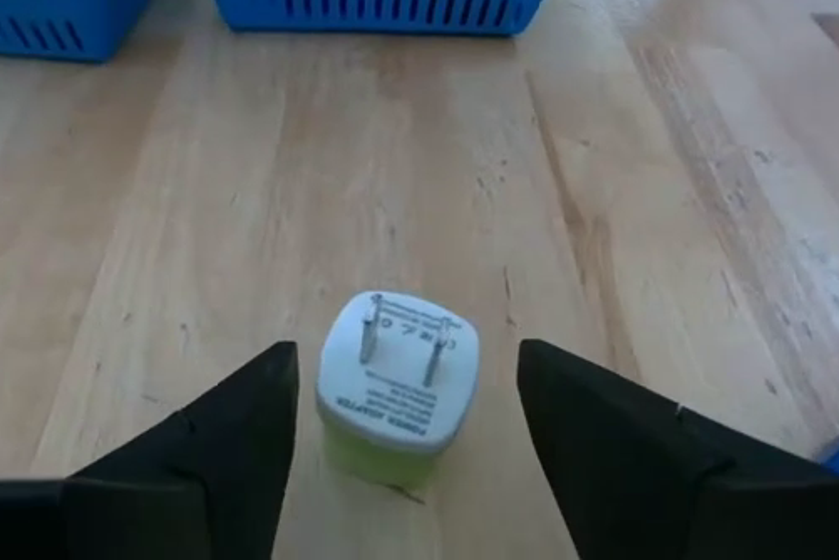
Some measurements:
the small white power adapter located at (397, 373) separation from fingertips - 0.008 m.
